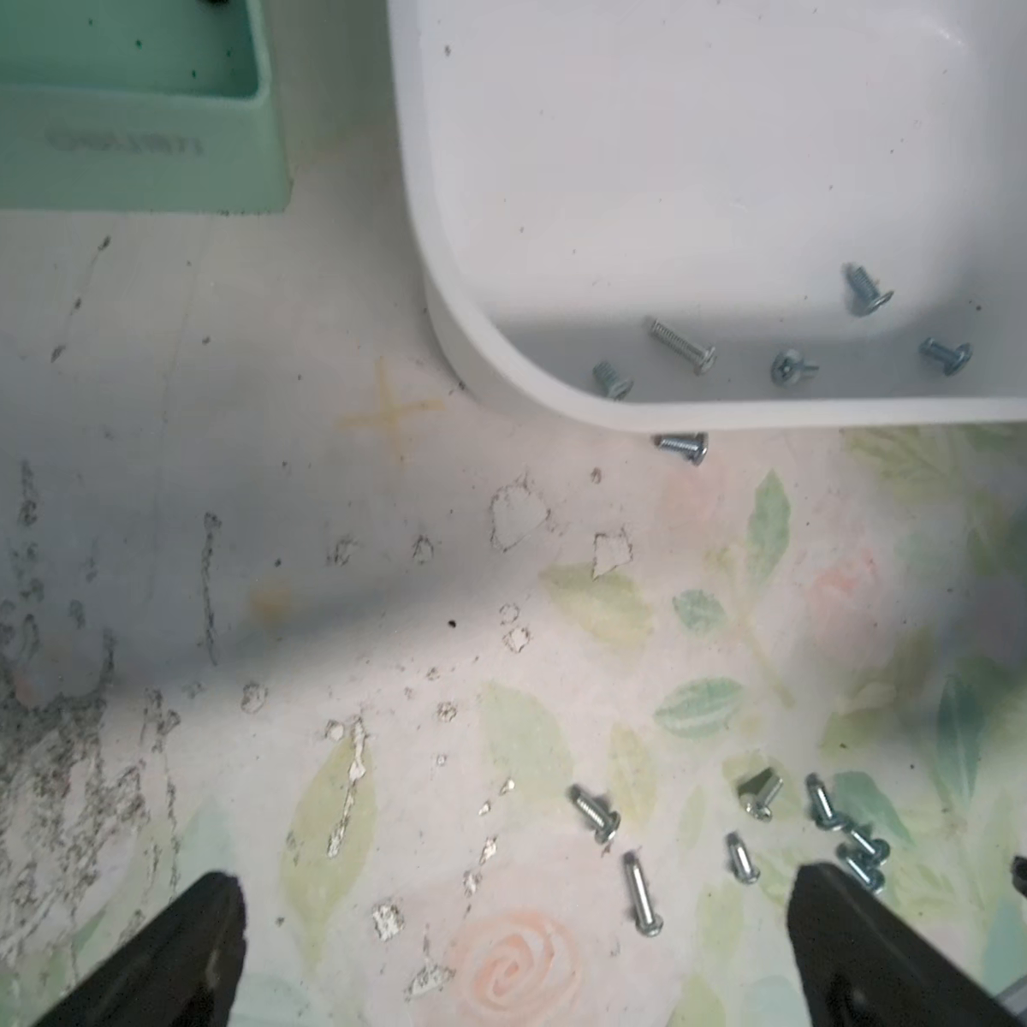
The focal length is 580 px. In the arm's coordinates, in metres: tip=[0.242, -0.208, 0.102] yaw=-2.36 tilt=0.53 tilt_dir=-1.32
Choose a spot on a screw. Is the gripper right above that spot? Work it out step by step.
Screw: at (700, 354)
Going straight down, the gripper lands at: (440, 708)
Offset right in the image ≈ 0.091 m
Offset up in the image ≈ 0.110 m
Image right, in the arm's axes = (cos(yaw), sin(yaw)) = (cos(-2.36), sin(-2.36)) = (-0.710, -0.704)
Image up, in the arm's axes = (-sin(yaw), cos(yaw)) = (0.704, -0.710)
Move = offset right · image right + offset up · image up = 0.091 · (-0.710, -0.704) + 0.110 · (0.704, -0.710) = (0.013, -0.142) m
Goal = tip + move = (0.242, -0.208) + (0.013, -0.142) = (0.255, -0.350) m
Length of the move = √(0.013² + (-0.142)²) = 0.143 m
Lined up (within 0.02 m)? 0.143 ≥ 0.02, so no
